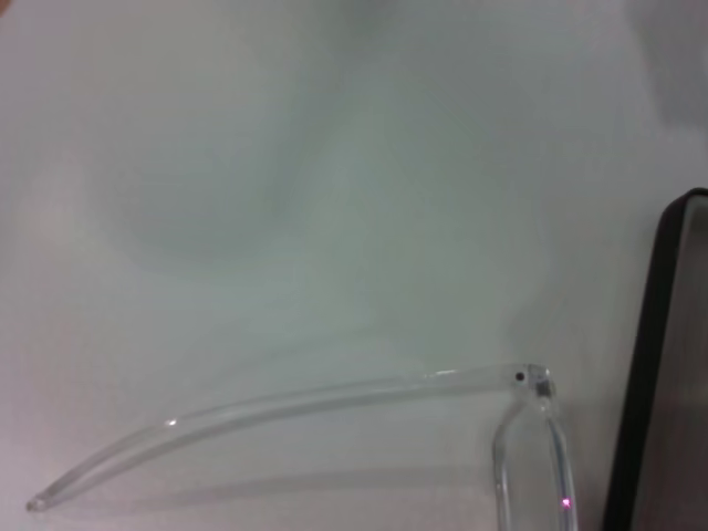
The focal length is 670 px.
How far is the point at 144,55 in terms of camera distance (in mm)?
239

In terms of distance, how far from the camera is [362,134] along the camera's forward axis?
24.5 centimetres

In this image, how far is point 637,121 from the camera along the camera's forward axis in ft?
0.85

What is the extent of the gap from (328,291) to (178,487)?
0.256ft

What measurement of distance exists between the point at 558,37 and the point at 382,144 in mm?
83

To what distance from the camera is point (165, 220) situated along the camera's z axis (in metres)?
0.23

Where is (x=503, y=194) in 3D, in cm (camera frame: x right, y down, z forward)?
(5.2, -2.7, 24.6)

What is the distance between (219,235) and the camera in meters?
0.23

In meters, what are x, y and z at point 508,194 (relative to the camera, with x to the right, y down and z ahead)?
(0.054, -0.027, 0.246)

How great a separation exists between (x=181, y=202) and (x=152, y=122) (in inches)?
1.22

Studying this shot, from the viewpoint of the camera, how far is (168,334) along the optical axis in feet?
0.72

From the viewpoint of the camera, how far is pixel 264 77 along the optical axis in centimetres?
24.4

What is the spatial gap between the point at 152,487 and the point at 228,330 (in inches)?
2.09

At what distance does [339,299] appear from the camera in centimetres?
23.1

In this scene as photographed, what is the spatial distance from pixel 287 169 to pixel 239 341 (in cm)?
6.3

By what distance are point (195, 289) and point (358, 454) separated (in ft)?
0.25

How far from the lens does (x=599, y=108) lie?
257 millimetres

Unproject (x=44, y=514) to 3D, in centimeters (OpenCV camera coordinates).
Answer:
(-9.5, 7.4, 20.2)
